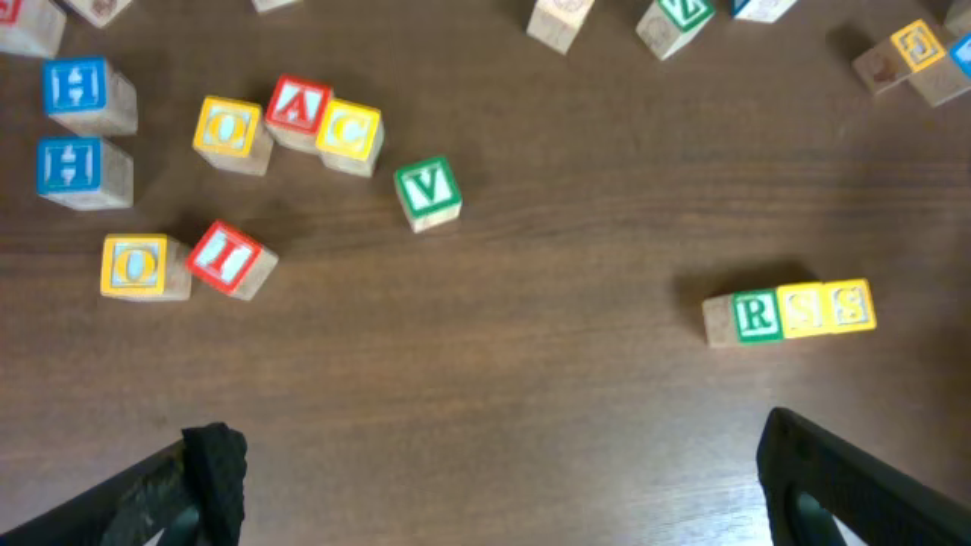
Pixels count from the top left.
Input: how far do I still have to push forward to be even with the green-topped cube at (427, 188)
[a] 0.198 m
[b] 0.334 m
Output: a
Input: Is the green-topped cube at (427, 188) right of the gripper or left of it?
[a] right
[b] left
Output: b
